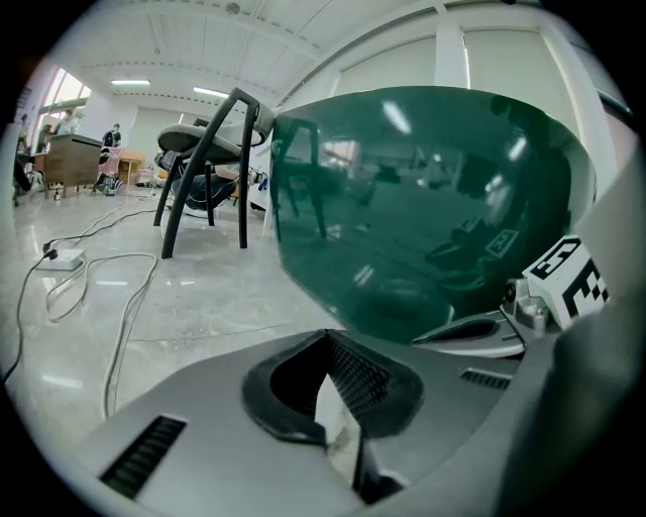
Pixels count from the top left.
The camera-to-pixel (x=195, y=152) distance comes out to 331 mm.
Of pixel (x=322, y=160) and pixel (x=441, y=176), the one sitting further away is pixel (x=322, y=160).
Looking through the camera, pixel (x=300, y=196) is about 425 mm away.
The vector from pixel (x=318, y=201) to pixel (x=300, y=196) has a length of 79 mm.
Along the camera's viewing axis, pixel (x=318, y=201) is 379 mm out.
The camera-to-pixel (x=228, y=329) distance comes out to 259 mm.
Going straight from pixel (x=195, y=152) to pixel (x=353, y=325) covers 681 mm.
